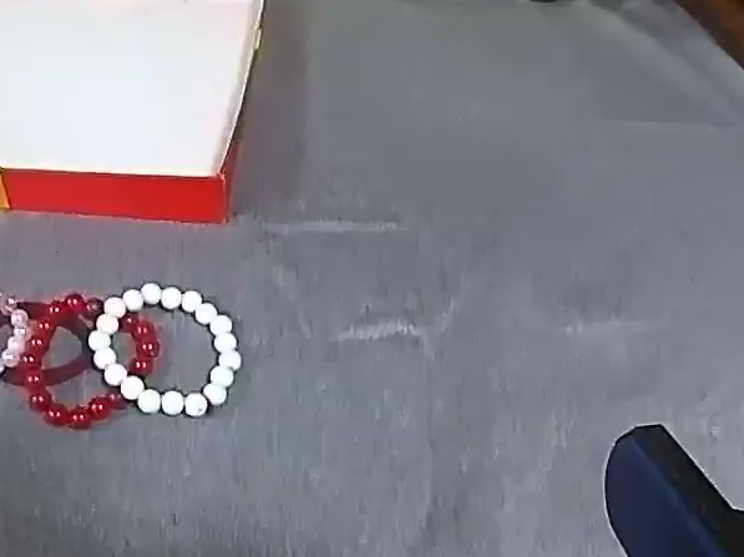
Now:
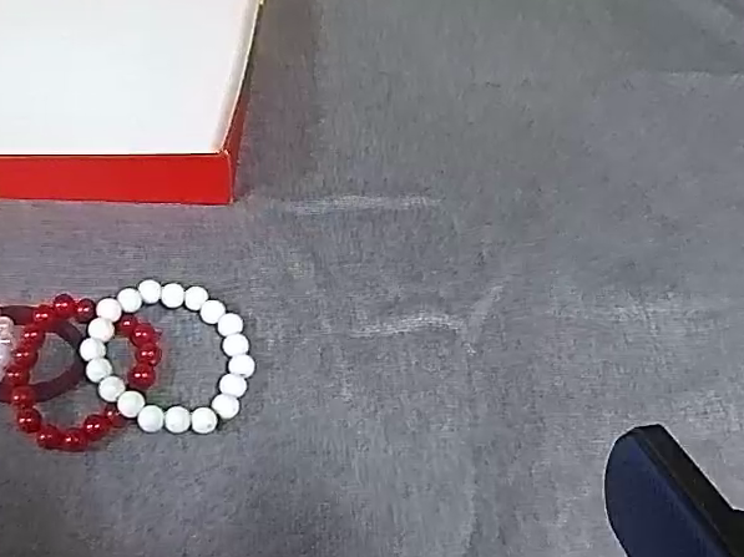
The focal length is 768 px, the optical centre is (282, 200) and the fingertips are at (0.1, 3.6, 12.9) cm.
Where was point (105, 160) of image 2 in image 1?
[112, 178]
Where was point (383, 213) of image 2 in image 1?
[358, 236]
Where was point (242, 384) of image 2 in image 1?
[230, 376]
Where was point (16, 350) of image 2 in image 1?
[31, 339]
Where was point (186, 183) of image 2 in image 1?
[185, 202]
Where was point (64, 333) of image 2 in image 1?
[73, 326]
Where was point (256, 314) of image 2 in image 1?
[243, 317]
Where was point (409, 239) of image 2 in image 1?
[380, 259]
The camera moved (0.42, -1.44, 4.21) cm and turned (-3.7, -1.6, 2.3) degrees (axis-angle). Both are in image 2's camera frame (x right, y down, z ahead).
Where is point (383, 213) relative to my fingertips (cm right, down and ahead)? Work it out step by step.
In image 1: (358, 236)
Lens distortion: small
Without the rotation = (358, 236) rotated by (3.7, 1.6, -2.3) degrees = (380, 183)
Parallax in y = 183 − 213 = -30 px
Pixels from centre = 183 − 200 = -17 px
Depth = (focal length × move down − pixels from centre × move ahead) / parallax = (768 × (-1.44) − (-17) × 4.21) / (-30) = (-1105.92 − (-71.57)) / (-30) = -1034.35 / (-30) = 34.5 cm
Right of the camera = (x − centre x) × depth / focal length = (383 − 282) × 34.5 / 768 = 4.5 cm
Down from the camera = (y − centre y) × depth / focal length = (213 − 200) × 34.5 / 768 = 0.6 cm
Offset = (right, down, depth) − fingertips = (4.5, 0.6, 34.5) − (0.1, 3.6, 12.9) = (4.4, -3.0, 21.6) cm
Would closing now pinch that exact spot? no
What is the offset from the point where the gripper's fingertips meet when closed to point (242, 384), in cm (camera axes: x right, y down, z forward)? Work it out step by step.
In image 1: (230, 376)
Lens distortion: small
Without the rotation = (230, 376) rotated by (3.7, 1.6, -2.3) degrees = (258, 326)
Parallax in y = 326 − 384 = -58 px
Pixels from centre = 326 − 200 = 126 px
Depth = (focal length × move down − pixels from centre × move ahead) / parallax = (768 × (-1.44) − 126 × 4.21) / (-58) = (-1105.92 − 530.46) / (-58) = -1636.38 / (-58) = 28.2 cm
Right of the camera = (x − centre x) × depth / focal length = (242 − 282) × 28.2 / 768 = -1.5 cm
Down from the camera = (y − centre y) × depth / focal length = (384 − 200) × 28.2 / 768 = 6.8 cm
Offset = (right, down, depth) − fingertips = (-1.5, 6.8, 28.2) − (0.1, 3.6, 12.9) = (-1.6, 3.2, 15.3) cm
Would closing now pinch that exact spot? no
